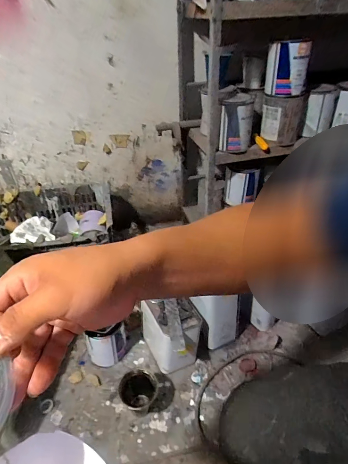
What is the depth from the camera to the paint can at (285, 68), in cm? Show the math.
Opposite edges: (288, 40), (288, 96)
Physical size across the view: about 14.9 cm
Apparent size = 96 - 40 = 56 px
Focal length: about 310 px
Distance = focal length * physical size / apparent size = 310 * 14.9 / 56 = 82.5 cm
